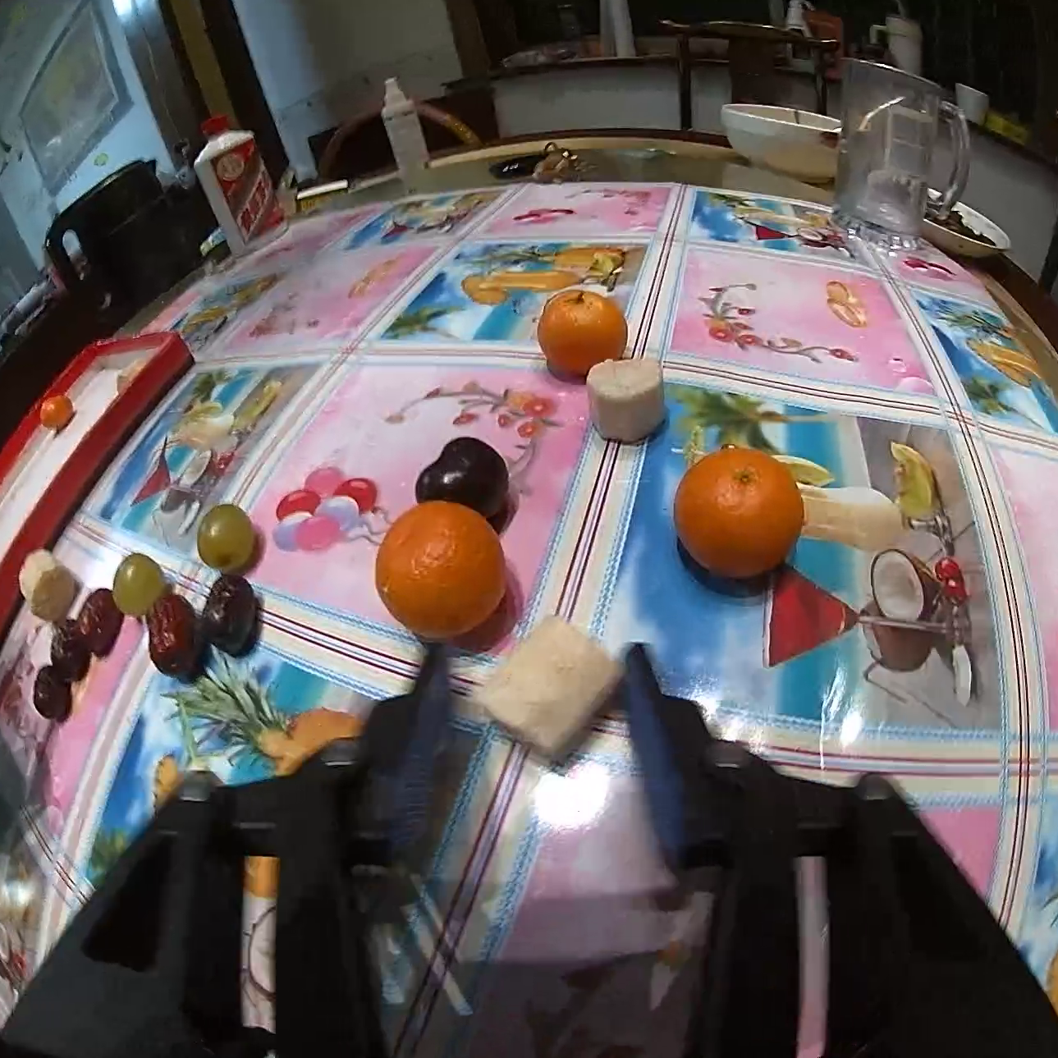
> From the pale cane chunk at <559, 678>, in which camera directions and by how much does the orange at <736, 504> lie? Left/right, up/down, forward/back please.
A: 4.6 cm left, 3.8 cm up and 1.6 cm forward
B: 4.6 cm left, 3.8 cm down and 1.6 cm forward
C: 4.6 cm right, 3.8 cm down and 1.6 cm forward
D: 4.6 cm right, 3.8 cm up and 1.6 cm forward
D
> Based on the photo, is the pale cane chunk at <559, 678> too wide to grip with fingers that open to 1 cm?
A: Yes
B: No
A
